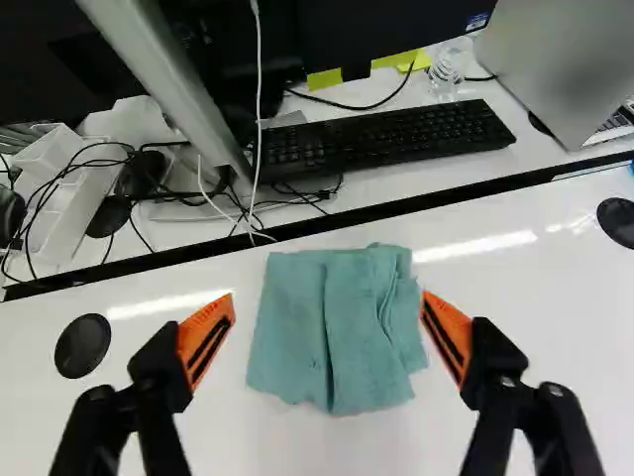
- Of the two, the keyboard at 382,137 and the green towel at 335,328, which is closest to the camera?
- the green towel
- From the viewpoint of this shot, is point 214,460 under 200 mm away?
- no
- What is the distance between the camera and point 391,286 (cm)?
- about 31.7 cm
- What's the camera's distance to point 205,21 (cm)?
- about 25.9 cm
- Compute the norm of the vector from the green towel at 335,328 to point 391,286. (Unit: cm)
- about 9.5 cm
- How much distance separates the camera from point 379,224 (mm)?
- about 374 mm
